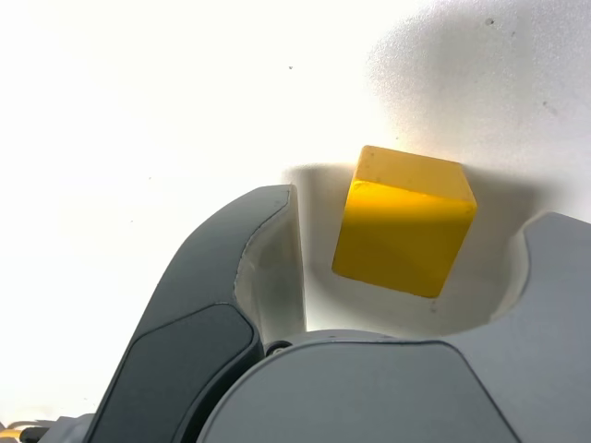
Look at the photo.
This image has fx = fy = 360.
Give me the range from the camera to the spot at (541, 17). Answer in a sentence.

The range from the camera to the spot at (541, 17) is 11.6cm.

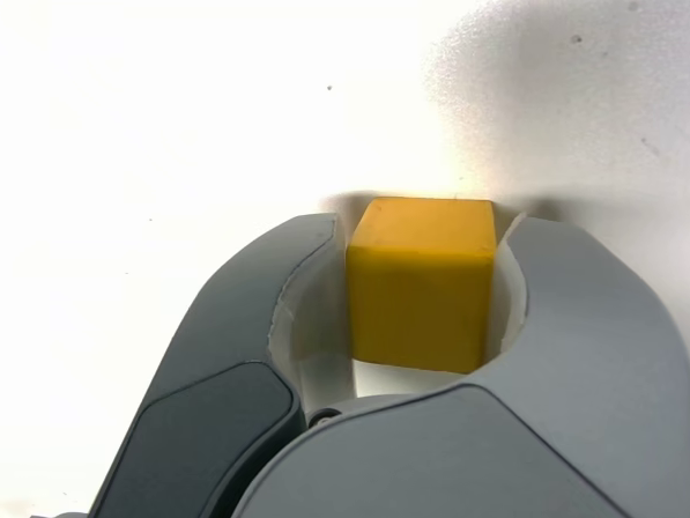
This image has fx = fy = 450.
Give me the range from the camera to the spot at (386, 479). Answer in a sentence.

The range from the camera to the spot at (386, 479) is 5.3cm.

